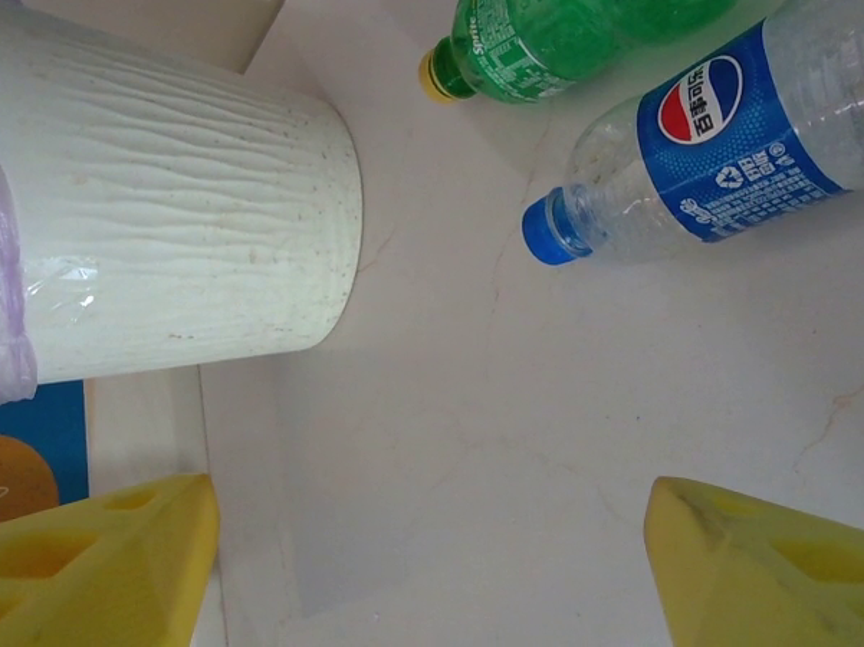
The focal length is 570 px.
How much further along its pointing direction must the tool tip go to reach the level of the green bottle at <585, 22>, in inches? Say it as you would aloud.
Six inches
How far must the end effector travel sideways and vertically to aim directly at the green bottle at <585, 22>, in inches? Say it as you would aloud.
Two inches right, three inches up
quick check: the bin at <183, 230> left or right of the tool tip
Left
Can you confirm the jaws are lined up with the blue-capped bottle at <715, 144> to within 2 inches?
No
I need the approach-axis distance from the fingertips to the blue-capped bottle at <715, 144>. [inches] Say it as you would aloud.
Four inches
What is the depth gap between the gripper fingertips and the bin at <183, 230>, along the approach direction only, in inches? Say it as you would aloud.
Ten inches
